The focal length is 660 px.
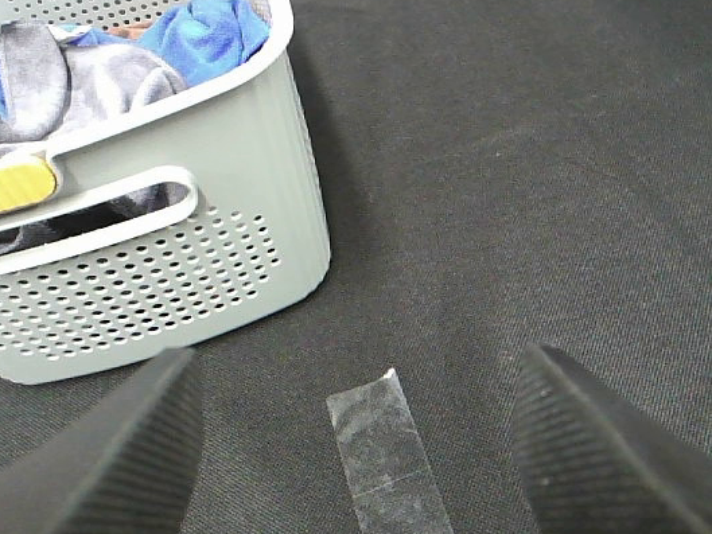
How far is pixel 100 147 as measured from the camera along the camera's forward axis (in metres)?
0.29

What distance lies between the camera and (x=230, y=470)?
1.268 feet

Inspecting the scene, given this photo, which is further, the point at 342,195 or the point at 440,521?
the point at 342,195

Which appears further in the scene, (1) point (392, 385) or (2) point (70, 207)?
(1) point (392, 385)

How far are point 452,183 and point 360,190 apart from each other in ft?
0.23

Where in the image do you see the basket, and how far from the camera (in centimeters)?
[238, 195], 34.5 centimeters

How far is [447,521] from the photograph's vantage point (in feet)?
1.16

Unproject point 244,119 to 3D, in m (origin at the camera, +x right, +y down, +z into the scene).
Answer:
(-0.053, -0.070, 0.310)

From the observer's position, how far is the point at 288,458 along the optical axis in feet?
1.26

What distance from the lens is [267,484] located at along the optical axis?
0.38m

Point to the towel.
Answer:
(88, 77)

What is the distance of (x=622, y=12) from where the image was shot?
58.1 centimetres

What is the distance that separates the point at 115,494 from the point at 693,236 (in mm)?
431

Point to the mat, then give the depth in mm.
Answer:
(536,129), 510 mm

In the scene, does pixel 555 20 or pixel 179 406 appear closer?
pixel 179 406

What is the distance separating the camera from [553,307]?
1.367ft

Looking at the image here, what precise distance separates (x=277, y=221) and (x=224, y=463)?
0.465 feet

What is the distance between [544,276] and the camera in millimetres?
431

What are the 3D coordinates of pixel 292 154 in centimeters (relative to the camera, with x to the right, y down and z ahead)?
(-3.4, -6.1, 35.2)

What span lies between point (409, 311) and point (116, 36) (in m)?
0.35

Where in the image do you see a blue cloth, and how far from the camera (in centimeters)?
[210,31], 49.8 centimeters
